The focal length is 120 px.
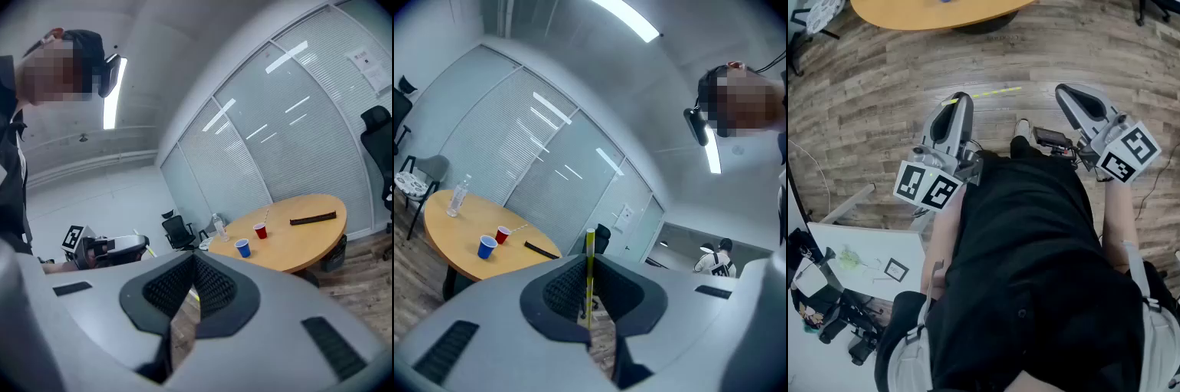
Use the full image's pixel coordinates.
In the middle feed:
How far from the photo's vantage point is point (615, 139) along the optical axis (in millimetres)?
1817

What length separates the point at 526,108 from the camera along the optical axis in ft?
3.764

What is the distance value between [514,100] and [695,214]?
13.409ft

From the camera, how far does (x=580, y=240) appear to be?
66.32 inches

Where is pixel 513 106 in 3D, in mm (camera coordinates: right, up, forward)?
(-957, 1122, 1068)

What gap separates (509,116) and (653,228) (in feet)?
11.344

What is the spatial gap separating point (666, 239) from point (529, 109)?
7.109 meters

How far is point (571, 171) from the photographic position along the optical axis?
5.000 feet

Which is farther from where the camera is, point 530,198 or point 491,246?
point 530,198

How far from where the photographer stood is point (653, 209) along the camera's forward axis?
249.5cm

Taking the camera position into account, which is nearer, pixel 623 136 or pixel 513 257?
pixel 513 257

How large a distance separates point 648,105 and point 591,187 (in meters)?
2.050

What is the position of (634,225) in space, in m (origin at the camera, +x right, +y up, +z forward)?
(0.887, -0.579, 2.214)

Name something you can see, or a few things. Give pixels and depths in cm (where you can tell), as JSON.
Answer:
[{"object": "blue cup", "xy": [486, 247], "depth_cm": 33.1}, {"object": "flat black bar", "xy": [541, 251], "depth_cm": 71.0}, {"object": "person", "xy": [715, 259]}, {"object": "red cup", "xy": [504, 234], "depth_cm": 50.7}, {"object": "straw", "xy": [589, 268], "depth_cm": 10.2}, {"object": "round wooden table", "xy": [450, 229]}]

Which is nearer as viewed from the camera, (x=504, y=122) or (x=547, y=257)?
(x=547, y=257)

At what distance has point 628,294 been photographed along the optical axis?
63mm

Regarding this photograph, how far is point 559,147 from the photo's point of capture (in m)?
1.416

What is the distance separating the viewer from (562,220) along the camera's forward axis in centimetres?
152.9
